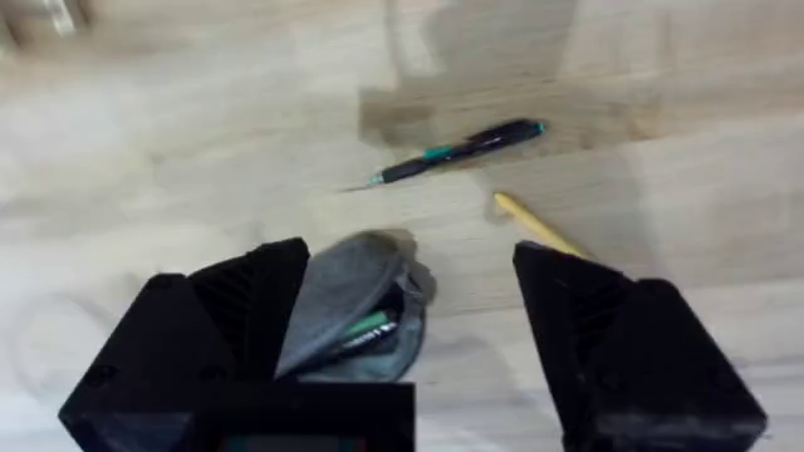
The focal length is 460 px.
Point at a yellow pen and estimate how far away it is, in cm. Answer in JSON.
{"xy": [534, 224], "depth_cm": 36.8}
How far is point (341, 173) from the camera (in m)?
0.38
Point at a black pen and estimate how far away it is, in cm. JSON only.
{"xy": [459, 150], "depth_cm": 35.2}
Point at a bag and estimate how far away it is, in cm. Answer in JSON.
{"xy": [353, 295], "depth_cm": 36.2}
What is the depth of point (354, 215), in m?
0.40
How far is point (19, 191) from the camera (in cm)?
42.8
